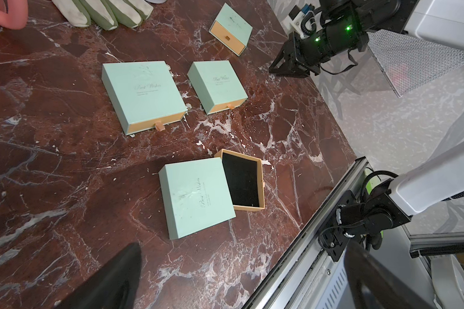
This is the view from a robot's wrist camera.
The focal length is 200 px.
### In order to align with the mint-green jewelry box at (x=198, y=205), should the arm translate left or right?
left

### Figure out whether the marble at (x=57, y=192) lies left or right of the hand.
left

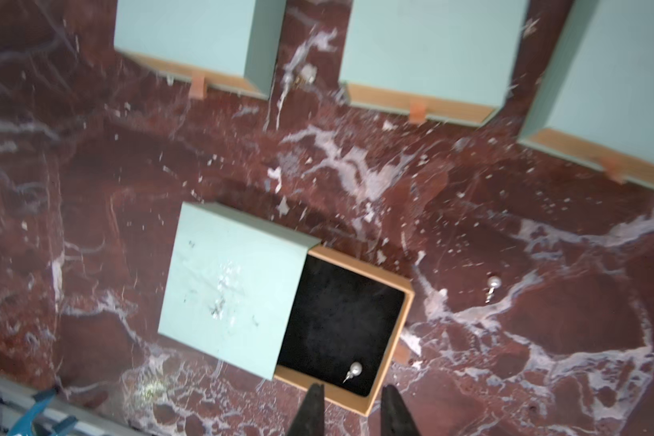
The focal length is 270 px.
### In order to align with the marble, should the arm translate left or right?
right

### Figure out whether the mint cardboard drawer box at (x=215, y=39) lies left or right of the hand.
left

